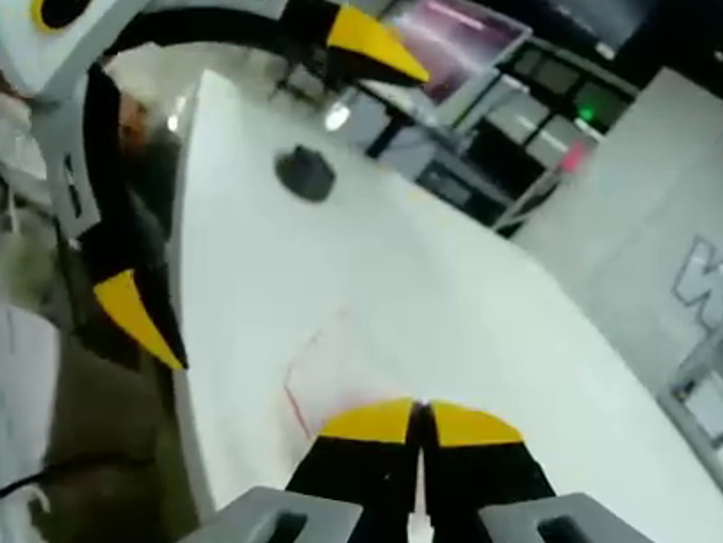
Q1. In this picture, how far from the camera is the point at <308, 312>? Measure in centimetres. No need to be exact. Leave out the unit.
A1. 21

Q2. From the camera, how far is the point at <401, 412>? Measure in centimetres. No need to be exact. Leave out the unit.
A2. 10

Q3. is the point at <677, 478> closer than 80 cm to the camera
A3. Yes.

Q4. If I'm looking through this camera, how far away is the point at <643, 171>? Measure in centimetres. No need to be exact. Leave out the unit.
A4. 216

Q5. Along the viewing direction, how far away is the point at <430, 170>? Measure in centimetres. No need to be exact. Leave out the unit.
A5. 232

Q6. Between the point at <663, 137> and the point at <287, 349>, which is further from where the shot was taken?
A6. point at <663, 137>

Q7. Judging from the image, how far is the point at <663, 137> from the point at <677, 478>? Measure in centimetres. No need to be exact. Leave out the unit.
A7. 278

